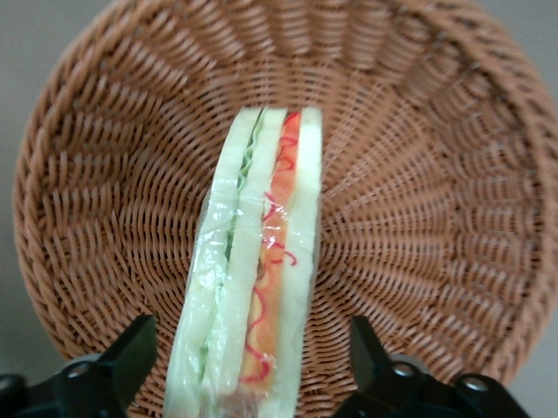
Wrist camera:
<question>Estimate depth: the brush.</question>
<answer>I don't see any brush in this image.</answer>
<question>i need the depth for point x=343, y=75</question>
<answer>About 20.1 centimeters</answer>
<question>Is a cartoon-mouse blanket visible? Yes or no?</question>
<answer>No</answer>
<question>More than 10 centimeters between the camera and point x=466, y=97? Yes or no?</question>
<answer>Yes</answer>
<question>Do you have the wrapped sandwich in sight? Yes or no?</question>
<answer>Yes</answer>
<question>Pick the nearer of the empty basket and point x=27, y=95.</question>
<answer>I can't see the empty basket here.</answer>
